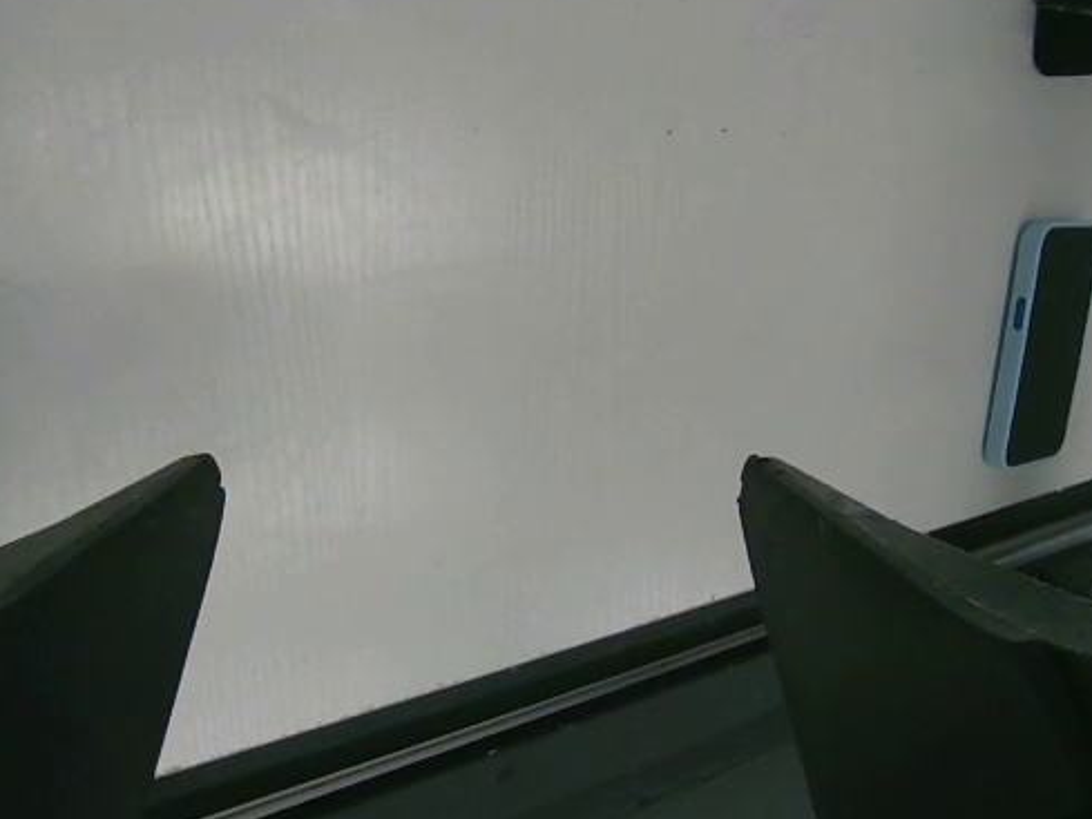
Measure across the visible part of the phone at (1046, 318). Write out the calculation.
True span: about 14.6 cm
Opposite edges: (1022, 464), (1062, 222)
Span in the image = sqrt((1062 - 1022)^2 + (464 - 222)^2) = 245 px
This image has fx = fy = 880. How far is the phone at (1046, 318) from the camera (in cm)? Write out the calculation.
Distance from the camera = focal length * true span / span in the image = 880 * 14.6 / 245 = 52.4 cm
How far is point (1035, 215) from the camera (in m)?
0.502
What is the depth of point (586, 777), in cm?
40.9
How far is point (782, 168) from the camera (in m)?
0.393
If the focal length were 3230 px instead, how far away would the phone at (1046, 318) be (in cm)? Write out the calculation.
Distance from the camera = focal length * true span / span in the image = 3230 * 14.6 / 245 = 192.5 cm
